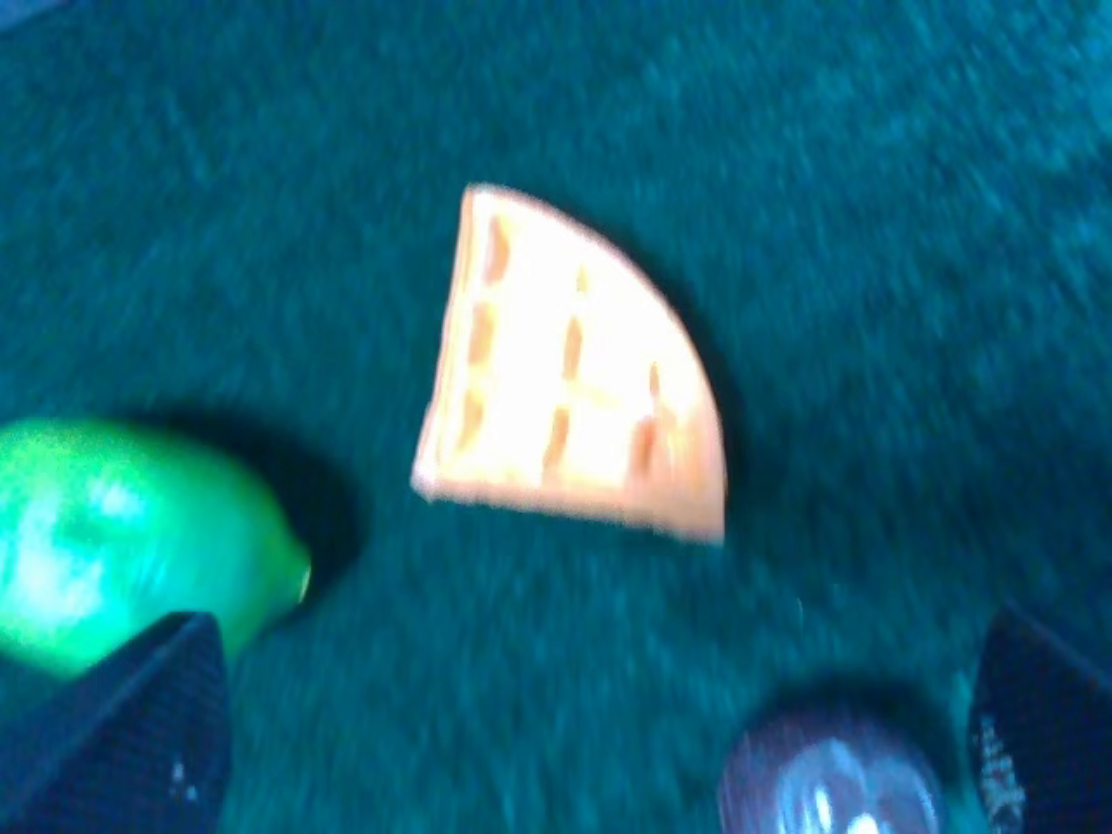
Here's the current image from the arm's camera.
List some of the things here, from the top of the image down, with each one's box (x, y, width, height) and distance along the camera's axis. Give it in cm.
toy waffle wedge: [412, 186, 314, 356]; 28.4 cm
green plastic lime: [0, 420, 311, 258]; 23.7 cm
purple plastic toy: [719, 711, 224, 123]; 26.7 cm

